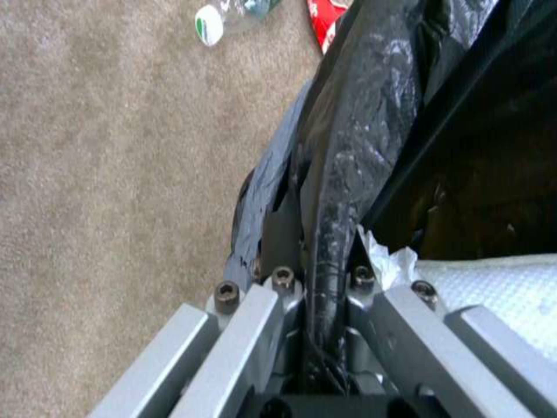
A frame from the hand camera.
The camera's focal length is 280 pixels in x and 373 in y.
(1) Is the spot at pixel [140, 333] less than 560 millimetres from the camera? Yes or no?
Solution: Yes
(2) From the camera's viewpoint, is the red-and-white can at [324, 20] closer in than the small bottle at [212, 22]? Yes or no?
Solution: No
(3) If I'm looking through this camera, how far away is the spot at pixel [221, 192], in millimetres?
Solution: 366
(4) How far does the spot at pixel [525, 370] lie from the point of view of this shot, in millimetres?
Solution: 61
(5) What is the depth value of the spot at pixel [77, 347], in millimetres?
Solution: 274
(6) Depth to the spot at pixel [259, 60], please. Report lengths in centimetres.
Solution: 41.7
